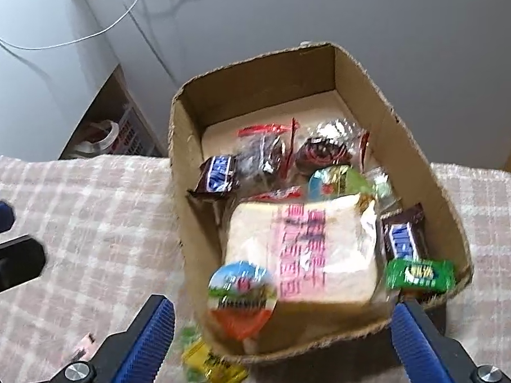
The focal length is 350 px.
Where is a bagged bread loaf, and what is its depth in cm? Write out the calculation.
Pixel: (317, 248)
Endpoints: (225, 255), (375, 249)
Size in the image = sqrt((375 - 225)**2 + (255 - 249)**2) = 150 px
Physical size ~ 10.2 cm
Depth = focal length * physical size / size in the image = 350 * 10.2 / 150 = 23.8 cm
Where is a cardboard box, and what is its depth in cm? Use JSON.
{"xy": [313, 82], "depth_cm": 34.6}
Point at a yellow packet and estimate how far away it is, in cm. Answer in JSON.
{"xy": [220, 372], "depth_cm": 22.5}
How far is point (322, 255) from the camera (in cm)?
22.2
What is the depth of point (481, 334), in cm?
21.6
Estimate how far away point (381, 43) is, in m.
0.574
